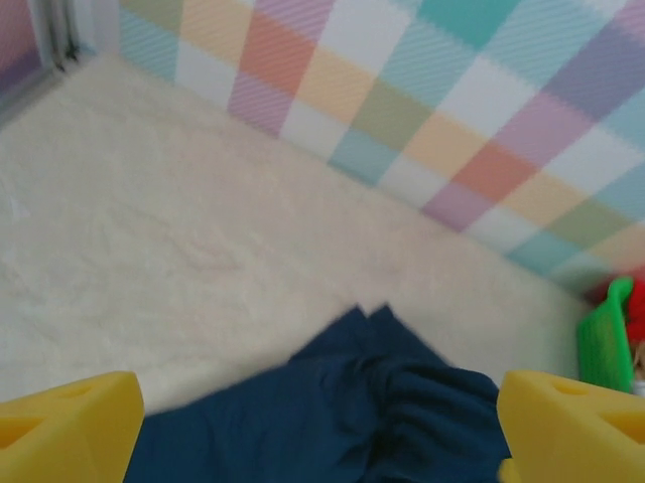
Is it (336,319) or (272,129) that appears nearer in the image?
(336,319)

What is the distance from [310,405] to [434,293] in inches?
10.54

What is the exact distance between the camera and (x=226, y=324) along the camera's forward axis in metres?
0.441

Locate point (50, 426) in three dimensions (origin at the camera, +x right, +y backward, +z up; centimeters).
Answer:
(-4.5, -6.6, -3.1)

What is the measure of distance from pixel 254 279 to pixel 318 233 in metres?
0.121

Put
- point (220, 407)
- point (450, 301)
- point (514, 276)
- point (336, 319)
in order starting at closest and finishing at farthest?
point (220, 407) < point (336, 319) < point (450, 301) < point (514, 276)

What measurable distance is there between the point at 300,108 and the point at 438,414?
1.429 feet

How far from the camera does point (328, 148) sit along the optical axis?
619 mm

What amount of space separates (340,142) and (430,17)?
0.697 feet

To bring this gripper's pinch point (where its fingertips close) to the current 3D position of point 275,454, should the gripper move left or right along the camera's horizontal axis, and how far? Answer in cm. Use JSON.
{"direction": "left", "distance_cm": 4.0}

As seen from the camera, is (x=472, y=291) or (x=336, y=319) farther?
(x=472, y=291)

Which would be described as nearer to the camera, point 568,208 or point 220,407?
point 220,407

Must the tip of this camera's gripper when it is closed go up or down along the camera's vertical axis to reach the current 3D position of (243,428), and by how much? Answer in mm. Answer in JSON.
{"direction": "down", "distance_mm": 147}

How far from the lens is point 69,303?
392 mm

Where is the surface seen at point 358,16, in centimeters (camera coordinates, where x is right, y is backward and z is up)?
(4.9, -46.3, 26.7)

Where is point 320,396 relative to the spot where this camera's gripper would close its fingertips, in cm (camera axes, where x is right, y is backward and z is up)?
(0.4, -31.8, -12.6)

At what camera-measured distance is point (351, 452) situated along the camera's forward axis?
0.386m

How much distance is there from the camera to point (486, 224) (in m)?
0.651

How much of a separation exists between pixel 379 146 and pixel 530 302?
1.184 feet

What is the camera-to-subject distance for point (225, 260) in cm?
48.1

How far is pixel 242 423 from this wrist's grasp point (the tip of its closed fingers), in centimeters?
33.7

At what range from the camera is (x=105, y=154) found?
0.492m

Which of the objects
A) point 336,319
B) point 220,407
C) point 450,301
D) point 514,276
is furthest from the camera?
point 514,276

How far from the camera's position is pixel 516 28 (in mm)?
429

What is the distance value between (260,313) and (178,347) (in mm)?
98

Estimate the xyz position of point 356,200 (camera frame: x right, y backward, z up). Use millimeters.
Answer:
(61, -616, 65)

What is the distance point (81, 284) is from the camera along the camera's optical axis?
40.5 cm
